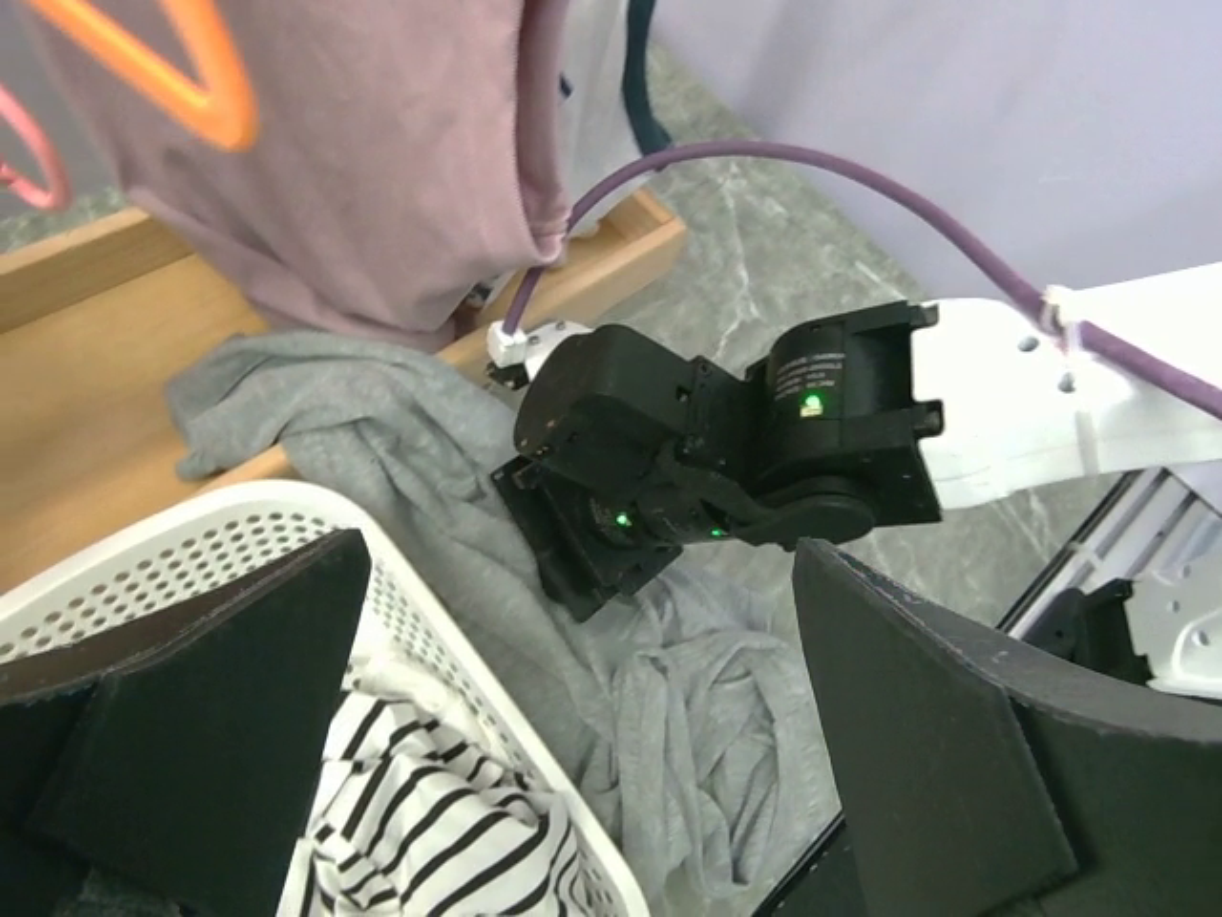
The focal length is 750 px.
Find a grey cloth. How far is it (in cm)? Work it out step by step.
Pixel: (673, 702)
Opposite edges: (252, 338), (808, 843)
Size in the image = sqrt((808 - 252)**2 + (843 - 338)**2) = 751 px
Actual size ~ 47.9 cm
Distance from the camera = focal length * actual size / size in the image = 750 * 47.9 / 751 = 47.8 cm
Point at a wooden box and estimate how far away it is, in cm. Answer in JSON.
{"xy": [111, 306], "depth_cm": 53.5}
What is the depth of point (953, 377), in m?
0.26
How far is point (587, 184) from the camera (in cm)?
46.1
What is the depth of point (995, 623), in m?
0.57
